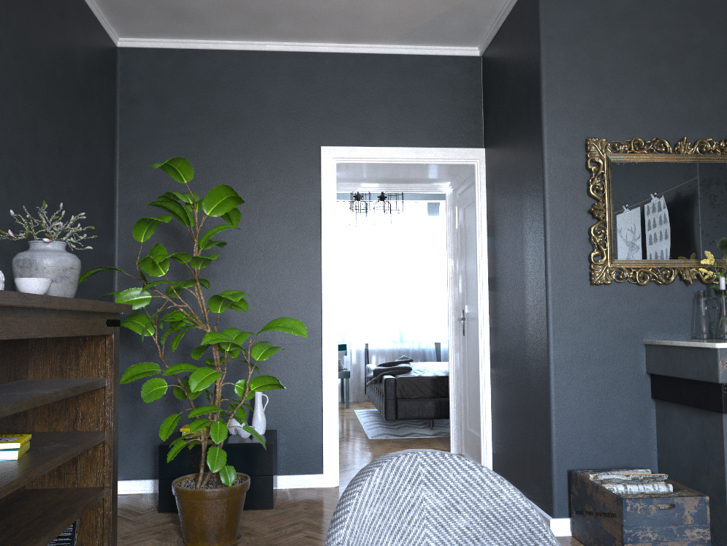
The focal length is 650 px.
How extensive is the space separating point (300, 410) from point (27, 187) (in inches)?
85.6

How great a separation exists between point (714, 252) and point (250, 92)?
3031 mm

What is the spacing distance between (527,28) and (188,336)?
2.80 m

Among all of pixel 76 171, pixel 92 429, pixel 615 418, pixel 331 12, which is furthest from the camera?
pixel 331 12

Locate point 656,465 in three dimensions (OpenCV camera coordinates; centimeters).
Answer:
(151, 99, 331)

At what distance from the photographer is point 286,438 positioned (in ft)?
14.0

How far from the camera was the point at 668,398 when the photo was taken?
3.17 m

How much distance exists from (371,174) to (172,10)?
5.99 ft

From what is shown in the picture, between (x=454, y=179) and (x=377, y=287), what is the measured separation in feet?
12.7

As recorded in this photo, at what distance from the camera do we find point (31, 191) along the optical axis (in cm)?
301

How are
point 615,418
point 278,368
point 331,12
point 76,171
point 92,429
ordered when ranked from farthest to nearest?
1. point 278,368
2. point 331,12
3. point 76,171
4. point 615,418
5. point 92,429

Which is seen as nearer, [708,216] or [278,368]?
[708,216]

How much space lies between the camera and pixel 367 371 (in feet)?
25.6

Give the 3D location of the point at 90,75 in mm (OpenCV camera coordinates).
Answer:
(-1611, -1166, 3857)

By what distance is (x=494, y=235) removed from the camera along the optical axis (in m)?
4.29

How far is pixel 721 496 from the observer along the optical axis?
110 inches

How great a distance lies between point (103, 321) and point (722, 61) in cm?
341

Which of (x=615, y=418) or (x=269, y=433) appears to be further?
(x=269, y=433)

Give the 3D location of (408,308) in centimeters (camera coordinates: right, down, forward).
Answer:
(62, 50, 897)

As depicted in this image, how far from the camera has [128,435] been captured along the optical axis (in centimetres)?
420

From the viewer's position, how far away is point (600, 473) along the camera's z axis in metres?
3.05

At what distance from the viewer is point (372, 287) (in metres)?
8.98

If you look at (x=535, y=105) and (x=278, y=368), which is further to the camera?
(x=278, y=368)
